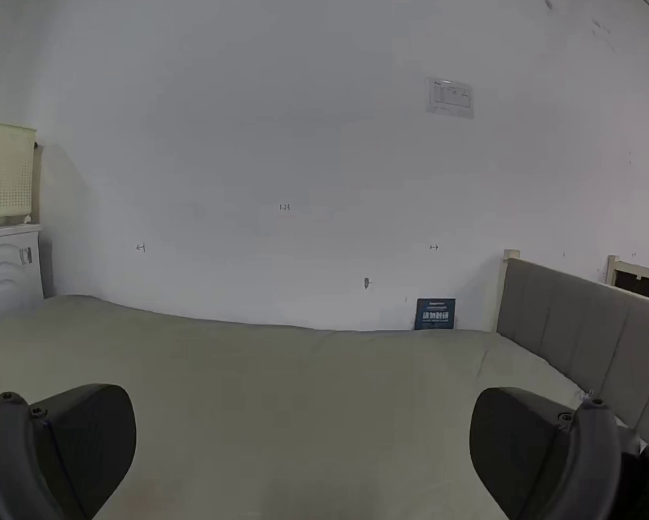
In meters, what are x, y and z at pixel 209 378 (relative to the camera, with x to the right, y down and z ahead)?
(-0.298, 0.319, 0.724)

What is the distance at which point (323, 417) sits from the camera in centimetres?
62.3

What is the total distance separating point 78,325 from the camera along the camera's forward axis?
85.1 centimetres

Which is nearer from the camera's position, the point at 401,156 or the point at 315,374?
the point at 315,374

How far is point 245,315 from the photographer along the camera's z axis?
1215 millimetres

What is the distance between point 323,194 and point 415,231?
0.400 m

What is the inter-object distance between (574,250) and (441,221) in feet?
2.698

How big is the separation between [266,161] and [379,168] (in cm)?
44.6

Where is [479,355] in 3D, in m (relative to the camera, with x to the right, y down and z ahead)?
(0.531, 0.329, 0.923)

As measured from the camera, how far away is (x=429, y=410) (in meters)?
0.647

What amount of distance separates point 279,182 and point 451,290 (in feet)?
2.768

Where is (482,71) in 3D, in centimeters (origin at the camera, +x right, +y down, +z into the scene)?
(73.3, -83.4, 107.4)

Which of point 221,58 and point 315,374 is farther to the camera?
point 221,58

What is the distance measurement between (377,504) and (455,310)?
0.991 metres

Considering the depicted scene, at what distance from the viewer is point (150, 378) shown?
0.667 metres

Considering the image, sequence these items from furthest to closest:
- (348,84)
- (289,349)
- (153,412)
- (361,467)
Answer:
(348,84) → (289,349) → (153,412) → (361,467)

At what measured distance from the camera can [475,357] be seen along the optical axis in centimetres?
90.7

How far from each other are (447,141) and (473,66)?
0.412m

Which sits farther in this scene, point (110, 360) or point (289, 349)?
point (289, 349)

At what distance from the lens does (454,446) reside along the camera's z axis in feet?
1.683

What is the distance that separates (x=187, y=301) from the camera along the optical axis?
120.2cm

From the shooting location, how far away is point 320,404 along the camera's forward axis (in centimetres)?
67.2

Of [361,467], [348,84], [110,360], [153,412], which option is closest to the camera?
[361,467]
